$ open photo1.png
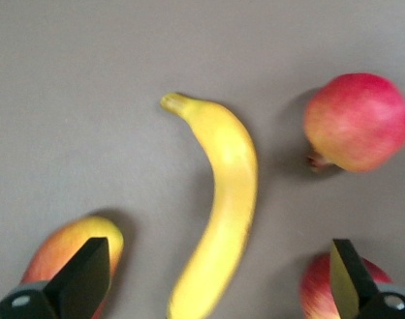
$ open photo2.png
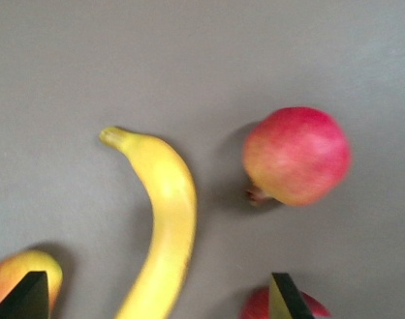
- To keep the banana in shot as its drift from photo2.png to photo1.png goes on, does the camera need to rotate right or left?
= right
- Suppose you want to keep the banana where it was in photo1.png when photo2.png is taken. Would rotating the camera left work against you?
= no
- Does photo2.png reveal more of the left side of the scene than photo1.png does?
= no
